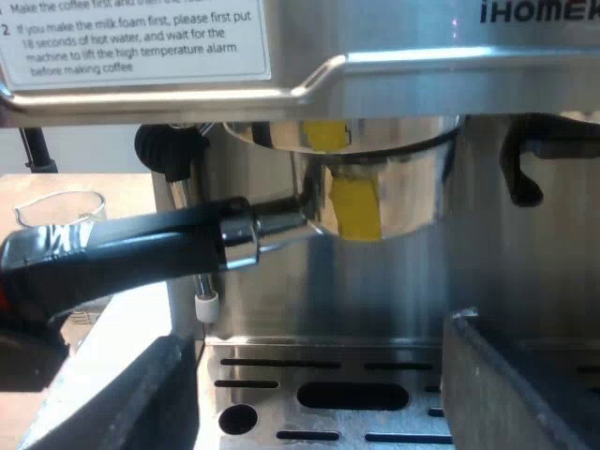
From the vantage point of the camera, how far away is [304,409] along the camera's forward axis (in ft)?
0.942

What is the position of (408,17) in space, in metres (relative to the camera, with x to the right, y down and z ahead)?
(0.024, -0.052, 0.137)

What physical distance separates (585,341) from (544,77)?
22.0 cm

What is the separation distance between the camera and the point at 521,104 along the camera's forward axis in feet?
0.475

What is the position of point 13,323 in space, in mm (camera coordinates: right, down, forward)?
(-99, 30, 193)

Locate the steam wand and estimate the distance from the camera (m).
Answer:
(201, 291), 0.311 m

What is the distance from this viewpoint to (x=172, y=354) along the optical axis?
0.332 feet

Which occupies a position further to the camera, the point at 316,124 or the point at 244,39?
the point at 316,124

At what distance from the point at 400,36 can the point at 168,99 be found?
61 mm

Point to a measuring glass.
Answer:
(56, 206)

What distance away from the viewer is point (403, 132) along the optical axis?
17.5cm

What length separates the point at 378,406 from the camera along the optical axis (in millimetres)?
289

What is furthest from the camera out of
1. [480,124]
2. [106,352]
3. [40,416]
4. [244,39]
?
[106,352]

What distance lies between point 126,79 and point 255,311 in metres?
0.197

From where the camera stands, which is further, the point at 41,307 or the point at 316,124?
the point at 41,307

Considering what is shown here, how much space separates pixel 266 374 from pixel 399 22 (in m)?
0.217

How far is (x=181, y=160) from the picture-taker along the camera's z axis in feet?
0.889

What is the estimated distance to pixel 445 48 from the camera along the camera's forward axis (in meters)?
0.140

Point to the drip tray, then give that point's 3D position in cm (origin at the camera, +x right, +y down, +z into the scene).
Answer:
[281,361], at (-1.5, 7.0, 31.8)

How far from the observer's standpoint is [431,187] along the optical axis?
0.193 meters
